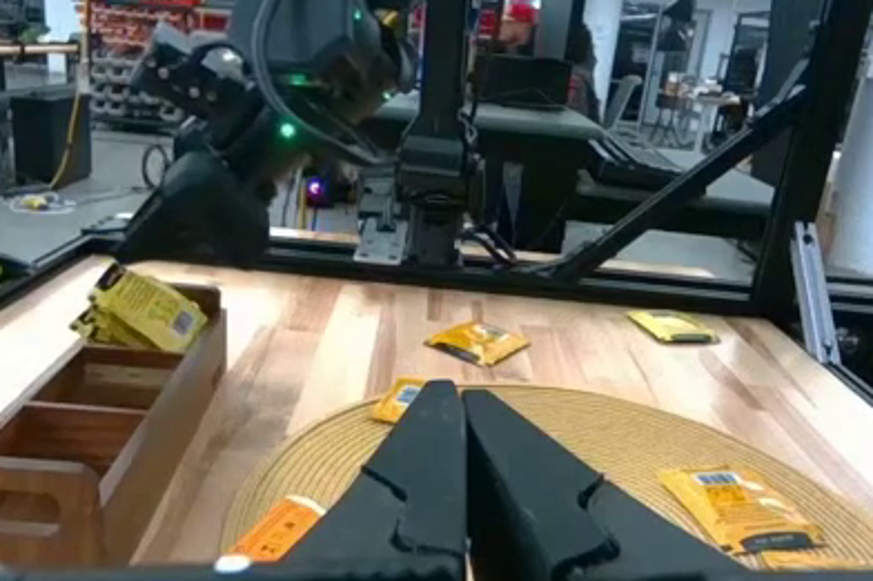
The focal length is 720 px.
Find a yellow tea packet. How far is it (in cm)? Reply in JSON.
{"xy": [157, 310], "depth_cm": 48.0}
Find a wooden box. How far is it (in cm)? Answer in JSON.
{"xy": [43, 499], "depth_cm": 30.1}
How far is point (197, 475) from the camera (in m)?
0.436
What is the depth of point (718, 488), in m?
0.442
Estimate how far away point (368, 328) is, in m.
0.651
